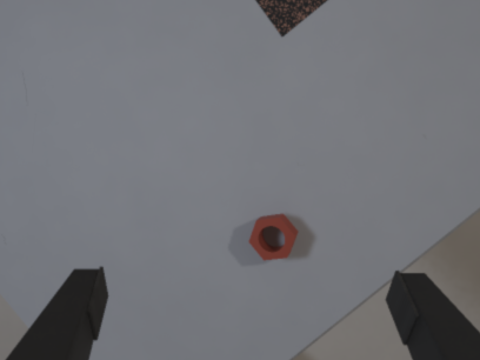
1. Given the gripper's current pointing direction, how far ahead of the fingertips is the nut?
Roughly 0.125 metres.
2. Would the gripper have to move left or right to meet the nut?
Right.
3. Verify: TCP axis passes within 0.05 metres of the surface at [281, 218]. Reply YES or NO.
NO.
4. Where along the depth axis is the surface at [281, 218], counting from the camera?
Roughly 0.275 metres.
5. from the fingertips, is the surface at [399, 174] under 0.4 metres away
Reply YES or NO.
YES.
